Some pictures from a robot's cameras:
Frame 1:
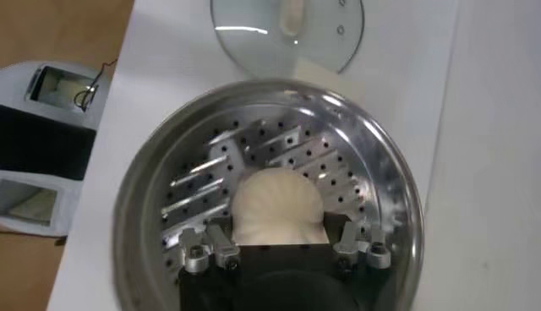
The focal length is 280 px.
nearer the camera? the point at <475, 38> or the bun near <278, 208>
bun near <278, 208>
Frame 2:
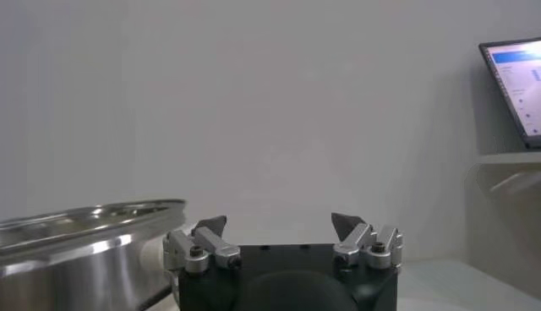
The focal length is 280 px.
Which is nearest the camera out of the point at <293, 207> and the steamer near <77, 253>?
steamer near <77, 253>
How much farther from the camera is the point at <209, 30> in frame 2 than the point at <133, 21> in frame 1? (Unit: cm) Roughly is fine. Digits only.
14
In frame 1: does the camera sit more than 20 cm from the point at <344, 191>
Yes
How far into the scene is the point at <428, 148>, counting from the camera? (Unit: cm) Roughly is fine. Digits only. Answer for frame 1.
53
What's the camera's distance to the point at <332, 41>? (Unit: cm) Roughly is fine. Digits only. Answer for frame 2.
61
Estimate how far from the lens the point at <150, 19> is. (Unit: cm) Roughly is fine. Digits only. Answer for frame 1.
47
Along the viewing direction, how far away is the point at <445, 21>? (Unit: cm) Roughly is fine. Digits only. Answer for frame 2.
62
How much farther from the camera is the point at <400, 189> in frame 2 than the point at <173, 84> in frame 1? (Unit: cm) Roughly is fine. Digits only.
13
